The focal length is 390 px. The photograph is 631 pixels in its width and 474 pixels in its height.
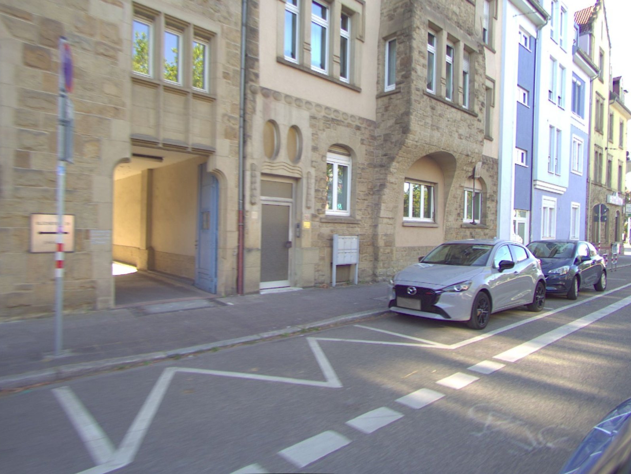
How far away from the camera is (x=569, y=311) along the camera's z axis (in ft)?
27.1

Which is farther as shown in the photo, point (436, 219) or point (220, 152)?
point (436, 219)

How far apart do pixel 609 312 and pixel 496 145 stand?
415 inches

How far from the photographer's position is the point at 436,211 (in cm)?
1387

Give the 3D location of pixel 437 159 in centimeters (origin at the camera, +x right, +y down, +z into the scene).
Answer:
(415, -255, 1362)

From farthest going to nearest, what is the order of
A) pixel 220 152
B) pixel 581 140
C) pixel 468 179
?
1. pixel 581 140
2. pixel 468 179
3. pixel 220 152

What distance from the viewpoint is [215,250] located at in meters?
8.62

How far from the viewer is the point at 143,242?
1214cm

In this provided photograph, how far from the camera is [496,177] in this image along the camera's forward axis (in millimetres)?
17187

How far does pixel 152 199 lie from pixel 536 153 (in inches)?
698

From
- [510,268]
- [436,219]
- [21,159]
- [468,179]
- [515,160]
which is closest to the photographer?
[21,159]

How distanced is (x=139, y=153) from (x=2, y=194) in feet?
13.6

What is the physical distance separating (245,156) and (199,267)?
277cm

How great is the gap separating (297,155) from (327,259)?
8.96ft

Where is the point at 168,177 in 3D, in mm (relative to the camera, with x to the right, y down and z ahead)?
(-4269, -1668, 11138)

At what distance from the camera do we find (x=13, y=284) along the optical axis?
5802 mm

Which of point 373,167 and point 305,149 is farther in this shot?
point 373,167

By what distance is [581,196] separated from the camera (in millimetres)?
24992

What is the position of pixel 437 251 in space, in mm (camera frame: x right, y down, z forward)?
(2506, 297, 8292)

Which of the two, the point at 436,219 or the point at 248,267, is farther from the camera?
the point at 436,219

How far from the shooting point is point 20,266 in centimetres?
587

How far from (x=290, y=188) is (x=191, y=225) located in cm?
275

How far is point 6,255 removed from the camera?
573cm
